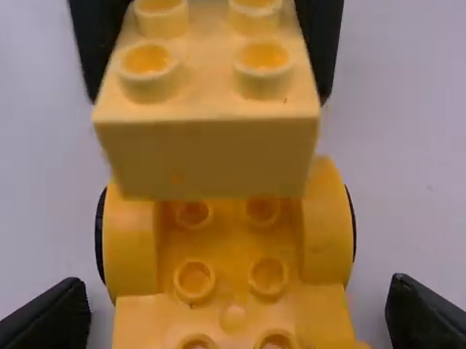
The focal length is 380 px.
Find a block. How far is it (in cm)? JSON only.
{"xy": [207, 108], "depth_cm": 5.6}
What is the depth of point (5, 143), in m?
0.136
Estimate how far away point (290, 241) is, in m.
0.085
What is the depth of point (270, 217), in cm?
8.6
